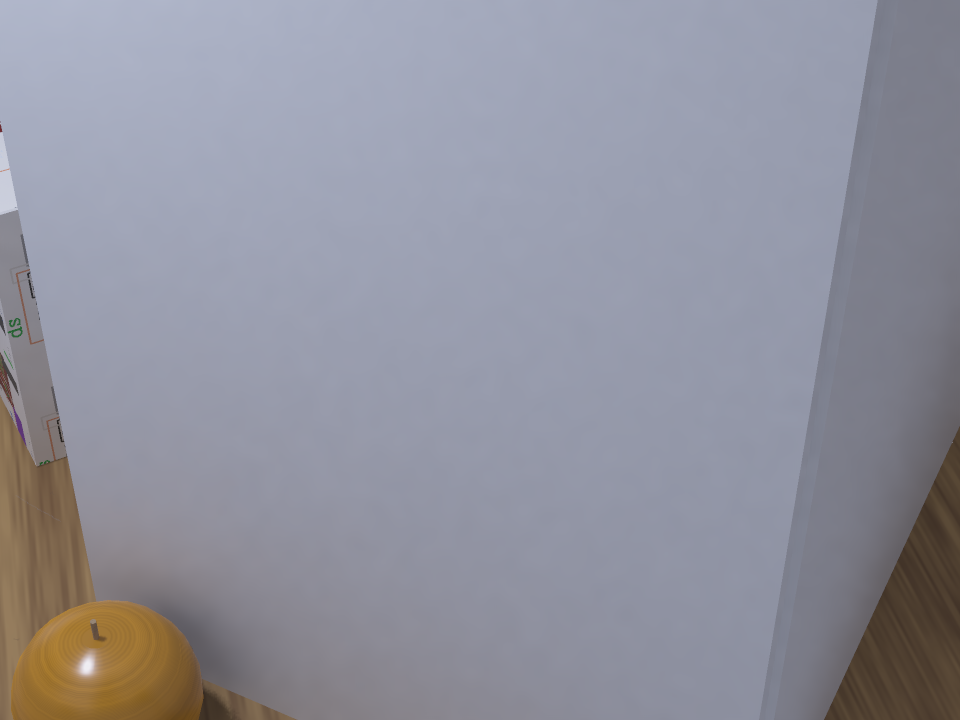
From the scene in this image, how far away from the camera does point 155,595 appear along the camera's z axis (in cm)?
81.3

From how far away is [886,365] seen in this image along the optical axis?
26.07 inches

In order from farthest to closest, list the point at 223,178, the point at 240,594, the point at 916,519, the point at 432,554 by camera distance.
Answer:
1. the point at 916,519
2. the point at 240,594
3. the point at 432,554
4. the point at 223,178

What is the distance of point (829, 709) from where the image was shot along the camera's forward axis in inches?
32.48

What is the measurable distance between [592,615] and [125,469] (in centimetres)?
21.1

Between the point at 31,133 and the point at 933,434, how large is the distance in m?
0.438

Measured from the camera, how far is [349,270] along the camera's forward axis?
0.629 m

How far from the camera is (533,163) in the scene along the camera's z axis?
563 millimetres

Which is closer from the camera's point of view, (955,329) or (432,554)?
(432,554)

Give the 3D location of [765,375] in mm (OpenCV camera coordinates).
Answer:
(88, 5, 570)

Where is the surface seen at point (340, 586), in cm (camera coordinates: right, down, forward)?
(-5.6, 9.1, 74.3)

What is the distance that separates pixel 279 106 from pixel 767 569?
0.222 meters

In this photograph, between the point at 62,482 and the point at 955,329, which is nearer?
the point at 955,329

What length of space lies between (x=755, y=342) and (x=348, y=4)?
0.524 ft

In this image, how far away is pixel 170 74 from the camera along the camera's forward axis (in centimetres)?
61.3

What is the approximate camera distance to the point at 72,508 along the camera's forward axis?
0.916 meters

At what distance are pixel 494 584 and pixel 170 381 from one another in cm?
14.7

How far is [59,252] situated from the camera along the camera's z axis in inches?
27.47

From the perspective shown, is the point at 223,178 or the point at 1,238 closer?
the point at 223,178

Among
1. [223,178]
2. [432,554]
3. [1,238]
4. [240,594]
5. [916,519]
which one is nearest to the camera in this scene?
[223,178]

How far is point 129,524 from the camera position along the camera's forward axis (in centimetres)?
78.8

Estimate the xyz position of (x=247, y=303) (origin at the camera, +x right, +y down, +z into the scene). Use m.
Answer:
(-0.083, -0.020, 0.665)

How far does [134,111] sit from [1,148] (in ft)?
0.874
